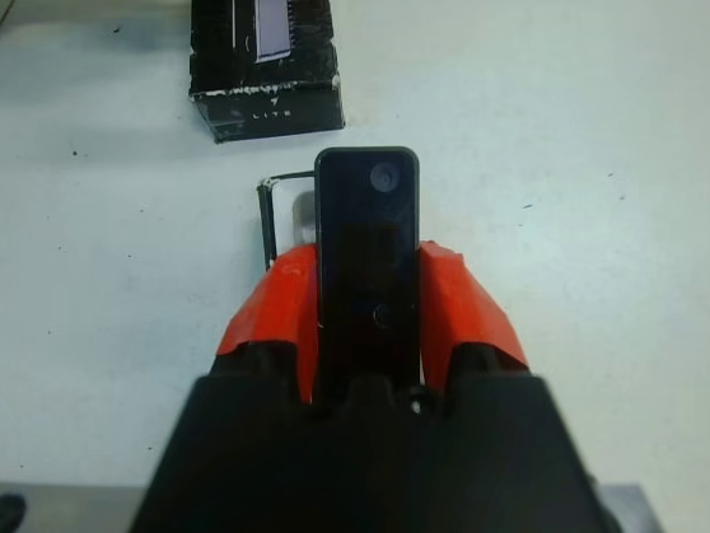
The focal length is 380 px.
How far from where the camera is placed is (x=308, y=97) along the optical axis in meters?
0.142

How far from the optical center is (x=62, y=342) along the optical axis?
0.453 feet

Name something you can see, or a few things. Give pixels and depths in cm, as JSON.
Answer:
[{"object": "lid", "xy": [264, 42], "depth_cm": 14.4}]

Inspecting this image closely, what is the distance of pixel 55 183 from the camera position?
159mm

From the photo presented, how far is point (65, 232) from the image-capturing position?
15.2cm

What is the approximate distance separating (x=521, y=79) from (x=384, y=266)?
11.2cm

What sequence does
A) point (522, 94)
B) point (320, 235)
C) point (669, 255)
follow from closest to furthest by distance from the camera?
point (320, 235), point (669, 255), point (522, 94)

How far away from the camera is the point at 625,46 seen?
0.167 m

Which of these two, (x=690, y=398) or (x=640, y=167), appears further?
(x=640, y=167)

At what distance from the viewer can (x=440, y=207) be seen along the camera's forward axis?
0.147m

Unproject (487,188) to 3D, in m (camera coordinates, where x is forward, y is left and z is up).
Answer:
(0.149, -0.052, 0.030)

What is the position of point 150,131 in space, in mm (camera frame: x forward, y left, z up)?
(165, 86, 56)

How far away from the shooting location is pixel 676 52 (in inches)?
6.47

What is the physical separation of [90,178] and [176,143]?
0.037 m

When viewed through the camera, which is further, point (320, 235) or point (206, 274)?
point (206, 274)

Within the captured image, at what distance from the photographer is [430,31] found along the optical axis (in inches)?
6.87

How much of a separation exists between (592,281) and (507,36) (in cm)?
11.5

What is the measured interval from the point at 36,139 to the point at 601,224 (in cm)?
23.3
